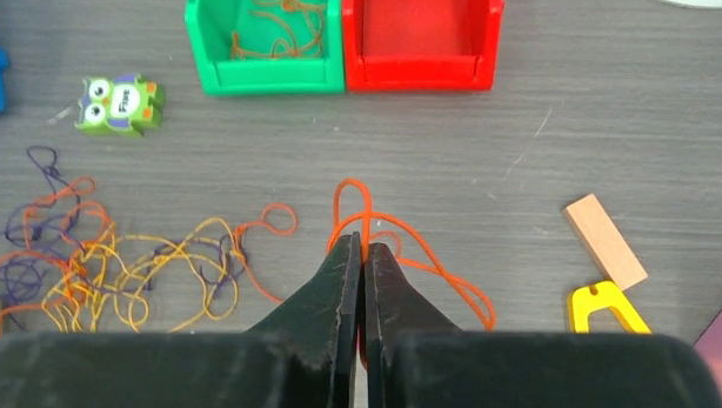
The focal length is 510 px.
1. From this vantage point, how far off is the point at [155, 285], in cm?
42.2cm.
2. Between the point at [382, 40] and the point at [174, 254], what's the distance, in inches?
10.3in.
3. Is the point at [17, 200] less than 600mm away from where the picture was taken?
Yes.
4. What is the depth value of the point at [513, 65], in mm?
447mm.
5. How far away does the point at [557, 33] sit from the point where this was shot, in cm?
45.2cm.
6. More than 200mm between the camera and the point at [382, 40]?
Yes.
